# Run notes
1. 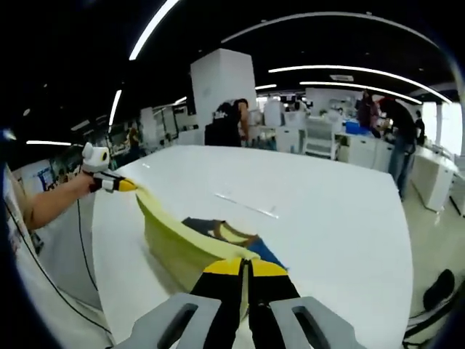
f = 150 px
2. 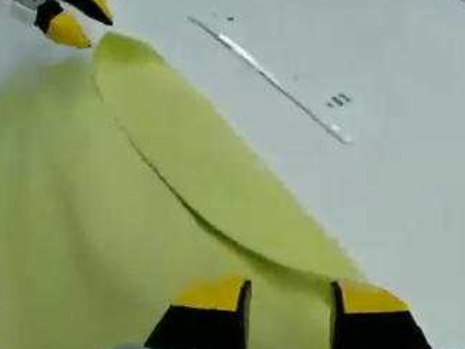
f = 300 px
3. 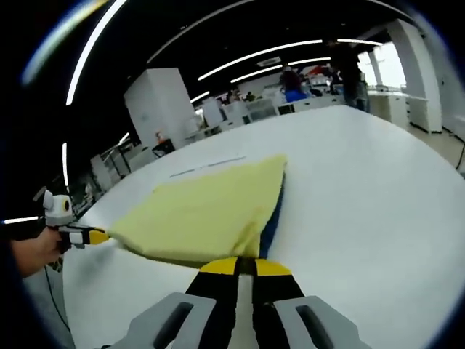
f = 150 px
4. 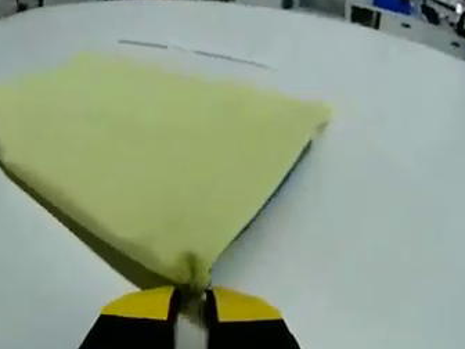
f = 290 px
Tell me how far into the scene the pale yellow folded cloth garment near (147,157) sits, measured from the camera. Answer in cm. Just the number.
18
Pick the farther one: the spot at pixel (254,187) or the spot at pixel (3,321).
spot at pixel (254,187)
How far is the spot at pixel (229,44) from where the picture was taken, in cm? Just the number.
45
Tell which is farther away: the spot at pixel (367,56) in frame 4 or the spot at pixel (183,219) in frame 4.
spot at pixel (367,56) in frame 4
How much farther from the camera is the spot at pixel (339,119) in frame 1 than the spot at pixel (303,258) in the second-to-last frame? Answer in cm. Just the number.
156
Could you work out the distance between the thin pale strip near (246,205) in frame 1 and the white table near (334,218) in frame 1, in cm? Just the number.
29
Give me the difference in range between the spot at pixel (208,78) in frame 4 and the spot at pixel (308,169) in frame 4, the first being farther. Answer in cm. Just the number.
13
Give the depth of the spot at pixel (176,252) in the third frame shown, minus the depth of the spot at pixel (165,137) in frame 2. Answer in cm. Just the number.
-6
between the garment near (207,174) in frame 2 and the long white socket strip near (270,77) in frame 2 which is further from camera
long white socket strip
